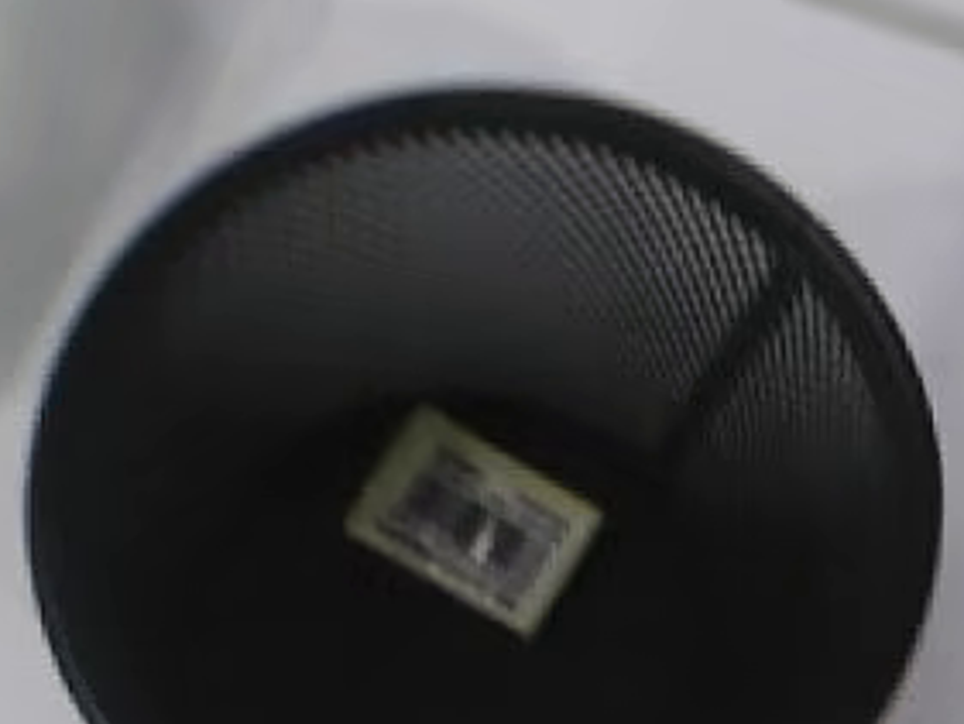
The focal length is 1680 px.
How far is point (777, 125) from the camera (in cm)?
28.0
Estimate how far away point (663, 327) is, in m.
0.20
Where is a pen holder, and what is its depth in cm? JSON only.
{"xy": [488, 506], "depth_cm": 24.4}
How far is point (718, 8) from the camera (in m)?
0.29
